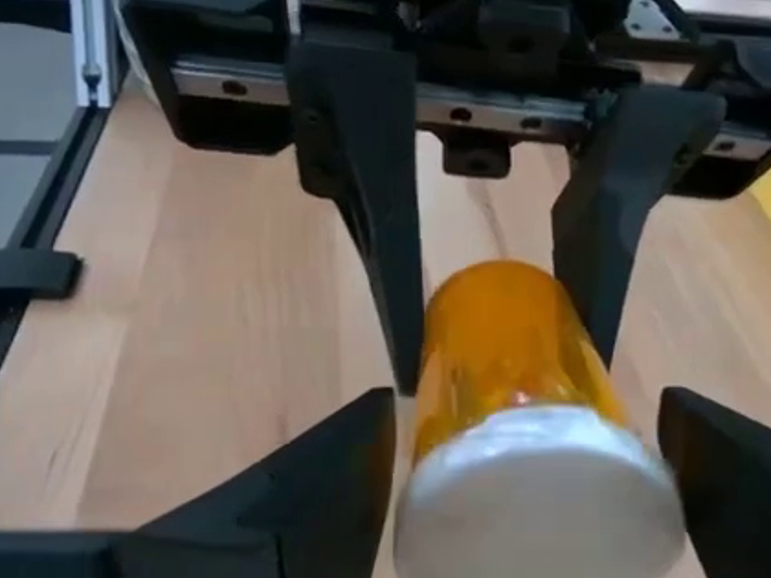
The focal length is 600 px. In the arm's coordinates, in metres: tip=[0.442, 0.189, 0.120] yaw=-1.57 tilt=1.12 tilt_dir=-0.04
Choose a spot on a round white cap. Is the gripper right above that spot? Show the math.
Round white cap: at (542, 533)
Where the gripper would land: (525, 409)
Gap right in the image ≈ 0.000 m
Gap up in the image ≈ -0.026 m
Image right, in the arm's axes = (cos(yaw), sin(yaw)) = (cos(-1.57), sin(-1.57)) = (0.001, -1.000)
Image up, in the arm's axes = (-sin(yaw), cos(yaw)) = (1.000, 0.001)
Move = gap right × image right + gap up × image up = 0.000 × (0.001, -1.000) + (-0.026) × (1.000, 0.001) = (-0.026, 0.000) m
Target = tip + move = (0.442, 0.189) + (-0.026, 0.000) = (0.416, 0.189) m
Length of the move = √((-0.026)² + 0.000²) = 0.026 m
Lined up (within 0.02 m)? 0.026 ≥ 0.02, so no
